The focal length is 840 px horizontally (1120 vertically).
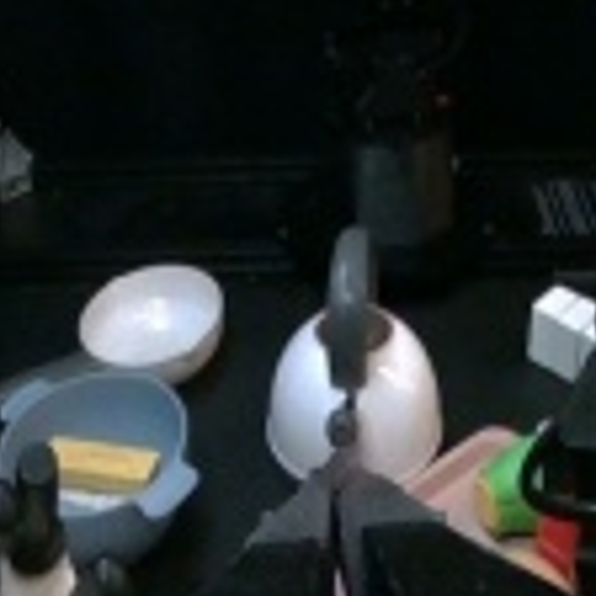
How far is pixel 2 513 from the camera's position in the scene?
27.9 centimetres

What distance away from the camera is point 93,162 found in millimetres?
940

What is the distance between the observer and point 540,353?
25.53 inches

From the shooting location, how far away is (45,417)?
0.587 meters
